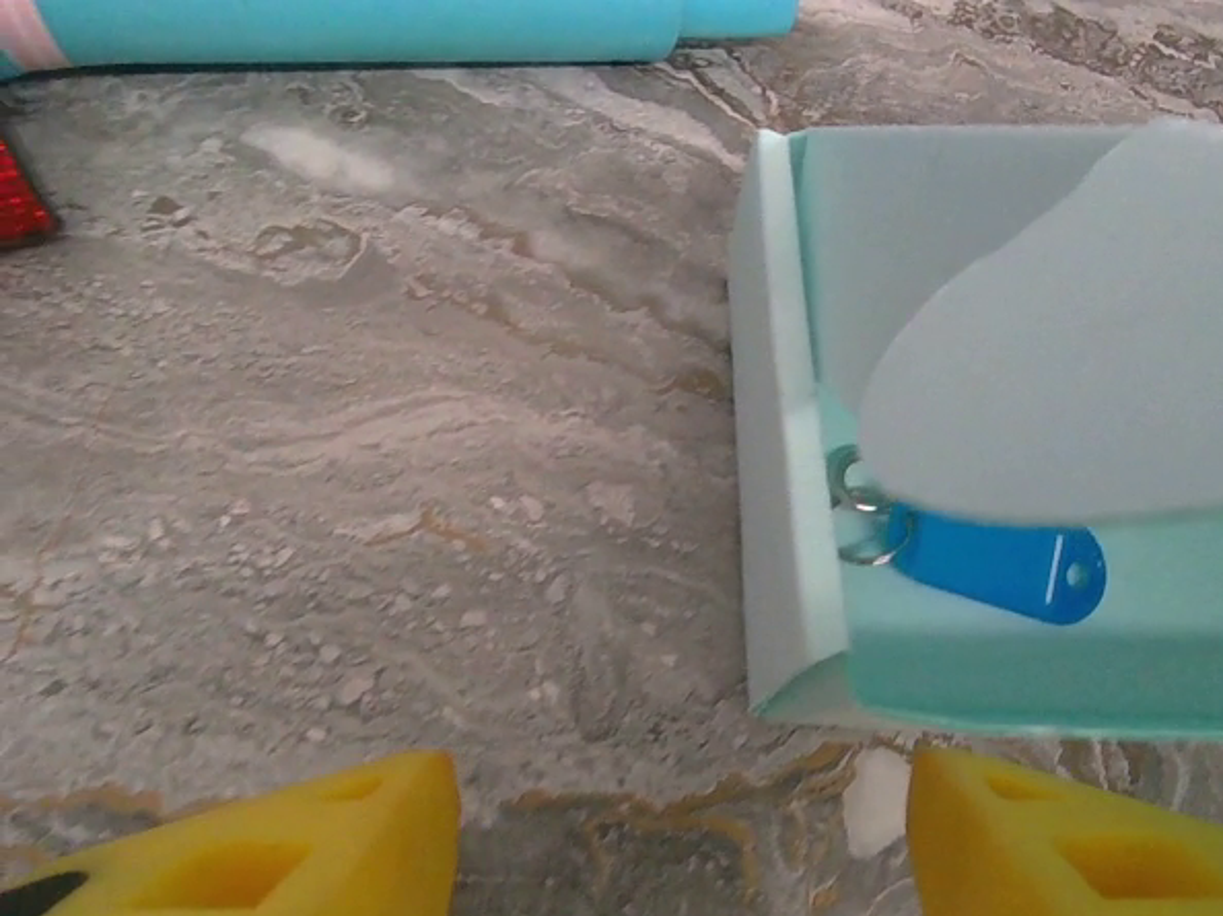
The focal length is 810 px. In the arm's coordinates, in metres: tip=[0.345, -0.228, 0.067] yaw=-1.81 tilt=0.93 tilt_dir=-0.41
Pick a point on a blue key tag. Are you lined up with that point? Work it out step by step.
Blue key tag: at (999, 567)
Where the gripper would land, going straight down: (618, 830)
Offset right in the image ≈ 0.074 m
Offset up in the image ≈ 0.049 m
Image right, in the arm's axes = (cos(yaw), sin(yaw)) = (cos(-1.81), sin(-1.81)) = (-0.237, -0.972)
Image up, in the arm's axes = (-sin(yaw), cos(yaw)) = (0.972, -0.237)
Move = offset right × image right + offset up × image up = 0.074 × (-0.237, -0.972) + 0.049 × (0.972, -0.237) = (0.030, -0.084) m
Target = tip + move = (0.345, -0.228) + (0.030, -0.084) = (0.375, -0.312) m
Distance to move = √(0.030² + (-0.084)²) = 0.089 m
Lined up (within 0.02 m)? 0.089 ≥ 0.02, so no
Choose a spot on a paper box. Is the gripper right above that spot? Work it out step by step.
Paper box: at (1154, 641)
Where the gripper would land, going straight down: (618, 830)
Offset right in the image ≈ 0.109 m
Offset up in the image ≈ 0.037 m
Image right, in the arm's axes = (cos(yaw), sin(yaw)) = (cos(-1.81), sin(-1.81)) = (-0.237, -0.972)
Image up, in the arm's axes = (-sin(yaw), cos(yaw)) = (0.972, -0.237)
Move = offset right × image right + offset up × image up = 0.109 × (-0.237, -0.972) + 0.037 × (0.972, -0.237) = (0.010, -0.115) m
Target = tip + move = (0.345, -0.228) + (0.010, -0.115) = (0.355, -0.343) m
Distance to move = √(0.010² + (-0.115)²) = 0.115 m
Lined up (within 0.02 m)? 0.115 ≥ 0.02, so no
